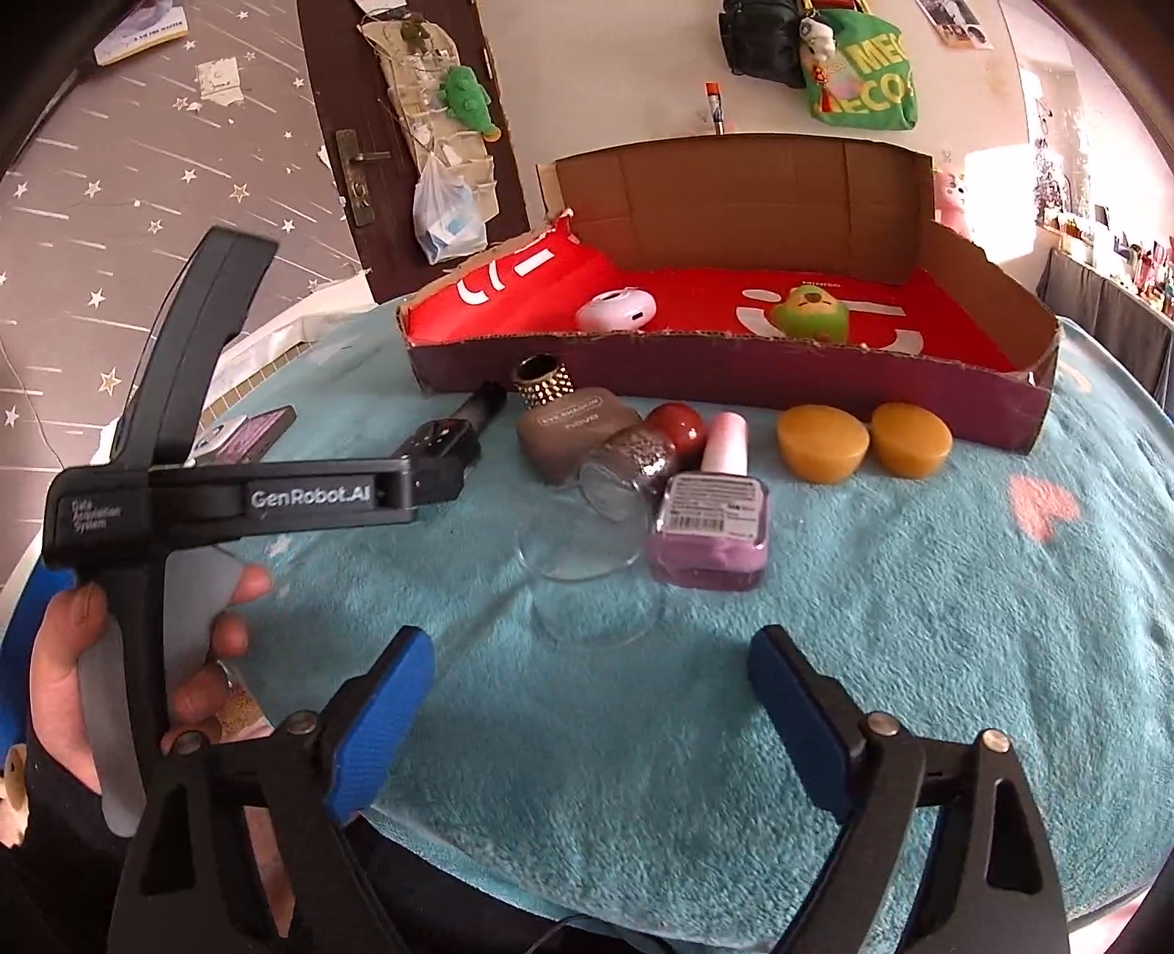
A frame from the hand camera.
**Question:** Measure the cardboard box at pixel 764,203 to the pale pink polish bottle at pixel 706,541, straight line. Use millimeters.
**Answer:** 367 mm

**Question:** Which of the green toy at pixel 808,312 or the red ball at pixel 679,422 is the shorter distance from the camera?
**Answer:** The red ball

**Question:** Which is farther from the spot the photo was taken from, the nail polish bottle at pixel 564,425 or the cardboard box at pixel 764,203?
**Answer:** The cardboard box

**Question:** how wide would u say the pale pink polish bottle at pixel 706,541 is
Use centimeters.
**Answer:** 3.3 cm

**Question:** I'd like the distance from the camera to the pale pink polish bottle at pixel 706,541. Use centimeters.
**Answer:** 12.6 cm

